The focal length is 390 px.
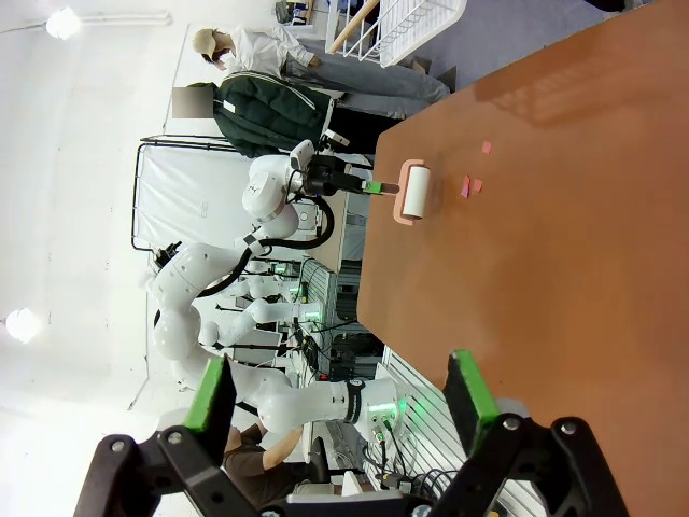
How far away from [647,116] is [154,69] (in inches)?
134.82

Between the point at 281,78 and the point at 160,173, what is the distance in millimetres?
1510

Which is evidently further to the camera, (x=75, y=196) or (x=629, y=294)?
(x=75, y=196)

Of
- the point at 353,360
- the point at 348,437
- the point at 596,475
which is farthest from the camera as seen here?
the point at 348,437

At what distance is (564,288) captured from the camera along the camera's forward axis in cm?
45.8

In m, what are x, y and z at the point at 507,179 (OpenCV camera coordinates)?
(0.274, -0.147, 0.609)

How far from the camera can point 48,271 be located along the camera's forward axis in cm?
268.8

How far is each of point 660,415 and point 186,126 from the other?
10.836 ft

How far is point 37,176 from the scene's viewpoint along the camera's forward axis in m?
2.545

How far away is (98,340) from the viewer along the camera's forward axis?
2.895 m

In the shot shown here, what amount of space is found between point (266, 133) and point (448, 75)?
1416mm

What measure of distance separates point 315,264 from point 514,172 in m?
1.687

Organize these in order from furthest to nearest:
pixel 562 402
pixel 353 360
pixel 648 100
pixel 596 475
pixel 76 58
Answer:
1. pixel 76 58
2. pixel 353 360
3. pixel 562 402
4. pixel 648 100
5. pixel 596 475

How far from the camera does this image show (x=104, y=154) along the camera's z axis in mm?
2710

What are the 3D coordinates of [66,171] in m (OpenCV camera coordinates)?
(-2.352, -0.795, 2.626)

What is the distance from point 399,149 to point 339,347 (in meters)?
1.135

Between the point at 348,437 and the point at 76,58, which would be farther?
the point at 76,58

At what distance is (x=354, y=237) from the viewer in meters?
1.821

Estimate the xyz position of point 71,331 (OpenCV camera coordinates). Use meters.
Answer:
(-2.414, 0.573, 2.813)

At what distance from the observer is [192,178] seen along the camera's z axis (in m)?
2.859

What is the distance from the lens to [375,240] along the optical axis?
1294mm

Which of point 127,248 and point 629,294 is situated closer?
point 629,294

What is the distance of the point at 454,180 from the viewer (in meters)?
0.797
